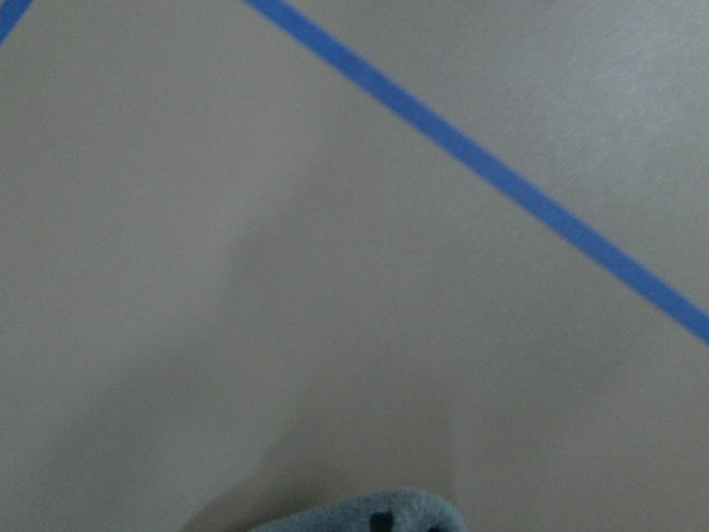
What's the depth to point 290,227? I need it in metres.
~0.218m

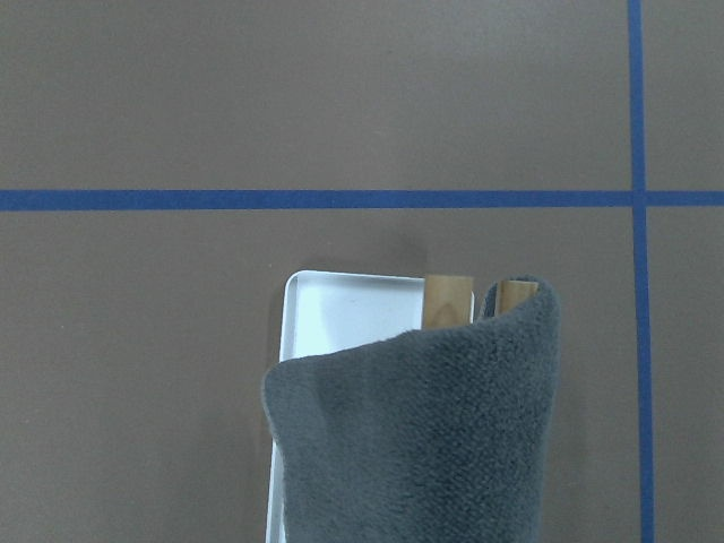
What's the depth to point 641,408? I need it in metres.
~0.335m

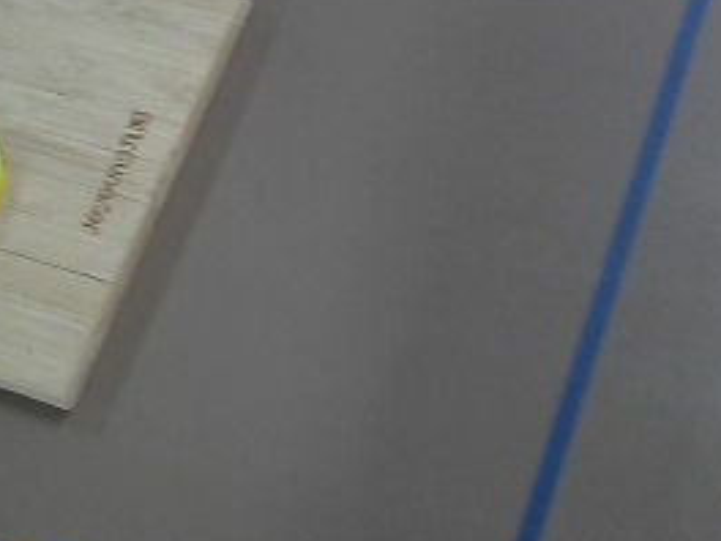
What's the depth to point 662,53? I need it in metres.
~0.630m

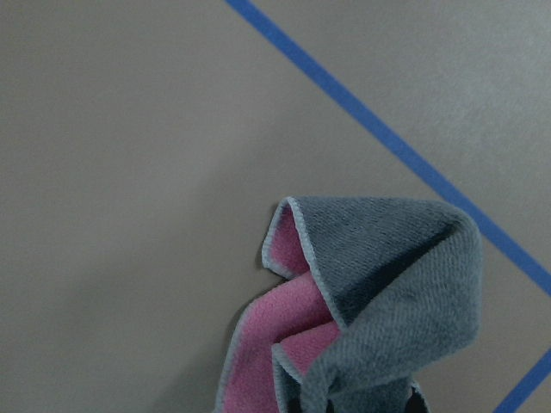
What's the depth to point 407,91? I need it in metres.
~0.234m

